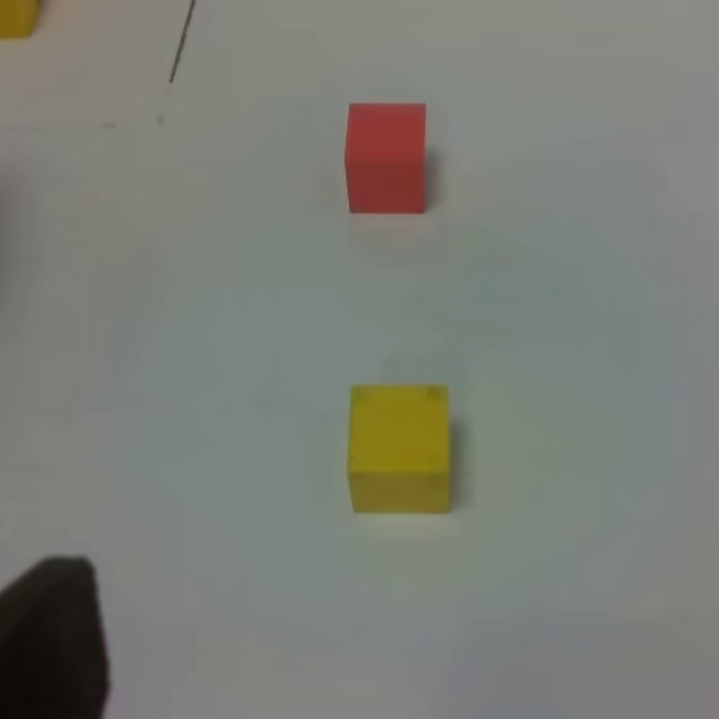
<question>Distance from the jaw tips to the small matte red cube located at (387,134) along the approach axis, in m? Round it.</question>
<answer>The remaining forward travel before the fingers are even with the small matte red cube located at (387,134) is 0.36m.</answer>
<question>Robot, is the matte yellow cube located at (397,420) under 0.1m from your finger tips?</question>
<answer>no</answer>
<question>aligned with the small matte red cube located at (387,134) within 0.03m?</question>
<answer>yes</answer>
